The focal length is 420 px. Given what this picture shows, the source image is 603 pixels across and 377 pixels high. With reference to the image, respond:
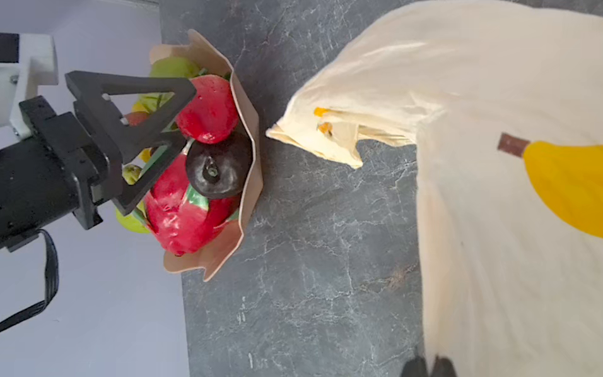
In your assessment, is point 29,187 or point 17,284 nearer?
point 29,187

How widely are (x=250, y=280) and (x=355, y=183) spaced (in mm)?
217

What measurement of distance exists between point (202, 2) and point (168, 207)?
264 mm

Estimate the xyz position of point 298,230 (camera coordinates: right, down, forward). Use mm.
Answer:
(3, 40, 475)

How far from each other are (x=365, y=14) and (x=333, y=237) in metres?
0.201

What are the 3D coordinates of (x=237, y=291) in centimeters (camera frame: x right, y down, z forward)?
(-6.9, 11.6, 58.3)

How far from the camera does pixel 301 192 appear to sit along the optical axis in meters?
0.464

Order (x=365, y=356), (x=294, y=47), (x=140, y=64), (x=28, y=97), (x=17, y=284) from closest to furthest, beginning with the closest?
(x=28, y=97), (x=365, y=356), (x=294, y=47), (x=17, y=284), (x=140, y=64)

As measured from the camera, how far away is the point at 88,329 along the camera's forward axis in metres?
0.687

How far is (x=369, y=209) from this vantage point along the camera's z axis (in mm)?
389

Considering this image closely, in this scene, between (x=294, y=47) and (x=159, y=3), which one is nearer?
(x=294, y=47)

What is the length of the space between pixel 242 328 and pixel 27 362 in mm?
264

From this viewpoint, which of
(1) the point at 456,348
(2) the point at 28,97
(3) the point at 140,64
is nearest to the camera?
(1) the point at 456,348

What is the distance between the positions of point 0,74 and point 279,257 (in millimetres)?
276

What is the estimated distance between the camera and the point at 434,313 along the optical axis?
0.112 meters

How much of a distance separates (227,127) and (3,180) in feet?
0.485

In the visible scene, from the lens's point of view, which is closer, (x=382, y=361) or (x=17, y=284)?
(x=382, y=361)

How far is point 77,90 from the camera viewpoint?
0.339m

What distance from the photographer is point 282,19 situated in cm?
46.2

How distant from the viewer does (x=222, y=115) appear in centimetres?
41.1

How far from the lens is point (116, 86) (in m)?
0.354

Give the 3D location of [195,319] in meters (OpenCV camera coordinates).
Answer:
(-0.132, 0.166, 0.677)

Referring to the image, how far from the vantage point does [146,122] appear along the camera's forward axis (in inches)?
13.89
